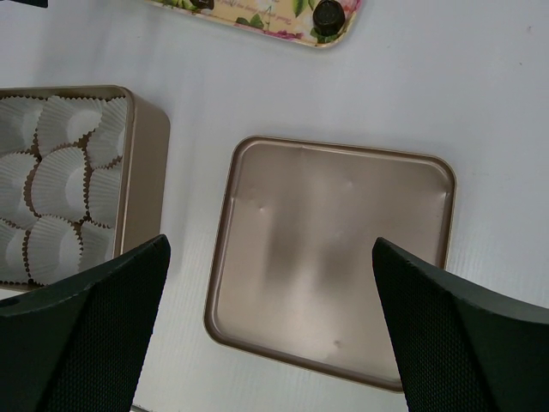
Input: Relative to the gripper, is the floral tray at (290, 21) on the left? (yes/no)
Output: No
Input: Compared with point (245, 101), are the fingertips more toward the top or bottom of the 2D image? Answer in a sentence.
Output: The fingertips are closer to the bottom edge than point (245, 101).
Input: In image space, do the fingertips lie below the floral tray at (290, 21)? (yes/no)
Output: Yes.
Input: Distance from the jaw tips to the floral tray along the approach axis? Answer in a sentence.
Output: The axial distance from the jaws to the floral tray is 24.4 cm.
